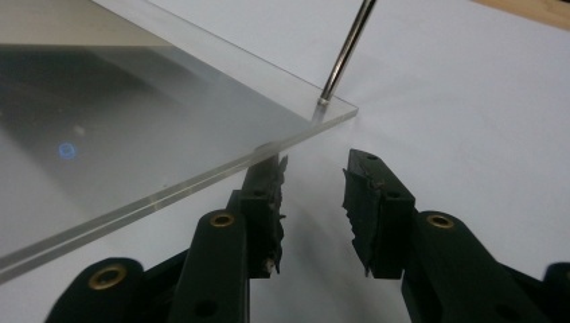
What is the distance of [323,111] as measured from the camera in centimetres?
16.2

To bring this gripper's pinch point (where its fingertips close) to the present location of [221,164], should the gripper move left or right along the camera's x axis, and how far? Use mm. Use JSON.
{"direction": "left", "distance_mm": 36}

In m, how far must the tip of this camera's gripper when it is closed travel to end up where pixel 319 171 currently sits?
0.03

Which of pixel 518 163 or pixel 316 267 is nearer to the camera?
pixel 316 267

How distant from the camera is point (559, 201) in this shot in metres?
0.13

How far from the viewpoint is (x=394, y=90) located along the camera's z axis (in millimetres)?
173

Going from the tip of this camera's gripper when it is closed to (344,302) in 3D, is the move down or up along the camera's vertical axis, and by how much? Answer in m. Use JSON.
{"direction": "down", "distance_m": 0.046}

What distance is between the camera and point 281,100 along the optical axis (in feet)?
0.54

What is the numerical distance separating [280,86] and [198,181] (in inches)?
3.16

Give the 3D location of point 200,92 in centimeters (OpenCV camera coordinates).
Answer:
(-4.7, -3.9, 16.4)

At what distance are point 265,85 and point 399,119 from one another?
0.256ft

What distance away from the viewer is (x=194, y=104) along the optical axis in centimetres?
15.9

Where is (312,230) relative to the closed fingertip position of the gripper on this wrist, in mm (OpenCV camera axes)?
(3, 23, 12)

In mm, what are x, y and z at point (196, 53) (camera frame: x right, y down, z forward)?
(-56, -69, 186)

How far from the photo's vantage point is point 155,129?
0.467ft

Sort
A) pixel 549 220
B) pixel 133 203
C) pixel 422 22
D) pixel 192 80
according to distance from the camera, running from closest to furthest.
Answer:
pixel 133 203 < pixel 549 220 < pixel 192 80 < pixel 422 22

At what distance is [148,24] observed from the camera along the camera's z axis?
208mm

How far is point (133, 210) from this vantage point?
105 millimetres

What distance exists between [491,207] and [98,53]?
0.770 feet

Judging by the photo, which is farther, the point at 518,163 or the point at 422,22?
the point at 422,22

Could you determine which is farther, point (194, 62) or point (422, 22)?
point (422, 22)

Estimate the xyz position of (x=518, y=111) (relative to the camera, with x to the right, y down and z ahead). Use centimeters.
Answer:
(13.3, -2.8, 16.5)

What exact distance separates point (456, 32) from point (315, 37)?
10.2 cm

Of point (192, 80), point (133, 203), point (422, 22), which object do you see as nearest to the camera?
point (133, 203)

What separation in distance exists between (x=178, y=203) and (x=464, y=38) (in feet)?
0.71

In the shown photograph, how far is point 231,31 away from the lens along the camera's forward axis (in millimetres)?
205

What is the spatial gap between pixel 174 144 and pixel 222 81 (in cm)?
5.4
